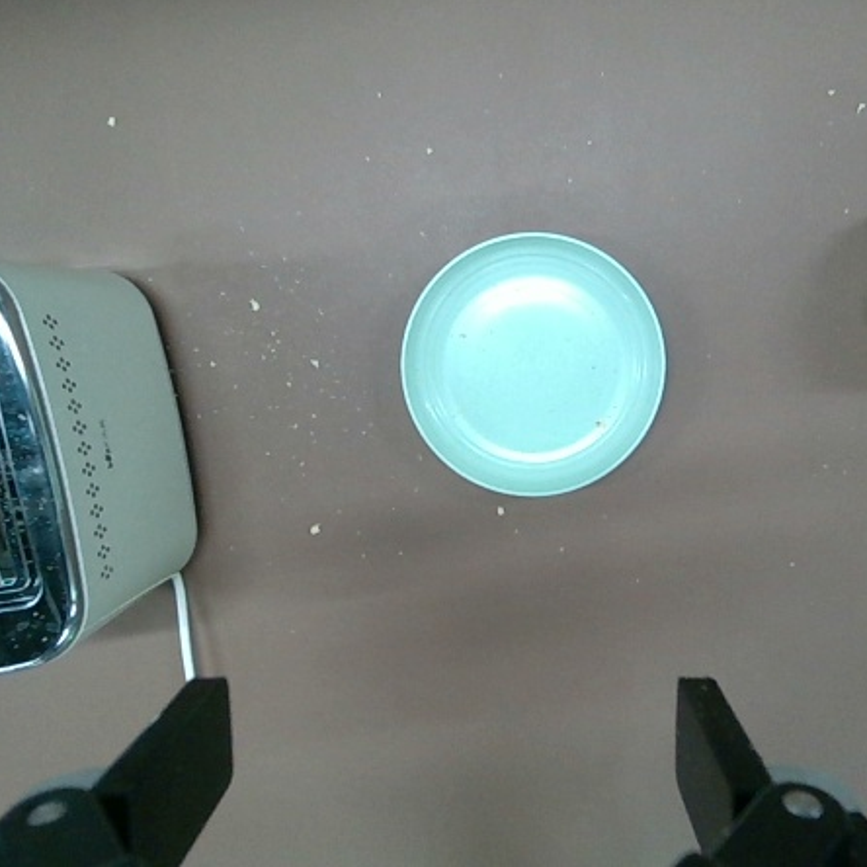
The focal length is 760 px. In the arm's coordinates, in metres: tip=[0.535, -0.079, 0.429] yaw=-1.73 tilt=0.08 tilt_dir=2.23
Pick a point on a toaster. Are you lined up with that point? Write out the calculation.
Toaster: at (36, 496)
Where the gripper would land: (521, 405)
Error right in the image ≈ -0.273 m
Error up in the image ≈ -0.023 m
Image right, in the arm's axes = (cos(yaw), sin(yaw)) = (cos(-1.73), sin(-1.73)) = (-0.159, -0.987)
Image up, in the arm's axes = (-sin(yaw), cos(yaw)) = (0.987, -0.159)
Move = error right * image right + error up * image up = -0.273 * (-0.159, -0.987) + (-0.023) * (0.987, -0.159) = (0.021, 0.273) m
Target = tip + move = (0.535, -0.079) + (0.021, 0.273) = (0.556, 0.194) m
Length of the move = sqrt(0.021^2 + 0.273^2) = 0.274 m
Lined up (within 0.02 m)? 0.274 >= 0.02, so no
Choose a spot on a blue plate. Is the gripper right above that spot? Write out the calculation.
Blue plate: at (534, 360)
Where the gripper would land: (521, 405)
Error right in the image ≈ 0.011 m
Error up in the image ≈ 0.035 m
Image right, in the arm's axes = (cos(yaw), sin(yaw)) = (cos(-1.73), sin(-1.73)) = (-0.159, -0.987)
Image up, in the arm's axes = (-sin(yaw), cos(yaw)) = (0.987, -0.159)
Move = error right * image right + error up * image up = 0.011 * (-0.159, -0.987) + 0.035 * (0.987, -0.159) = (0.033, -0.016) m
Target = tip + move = (0.535, -0.079) + (0.033, -0.016) = (0.568, -0.095) m
Length of the move = sqrt(0.033^2 + (-0.016)^2) = 0.037 m
Lined up (within 0.02 m)? 0.037 >= 0.02, so no
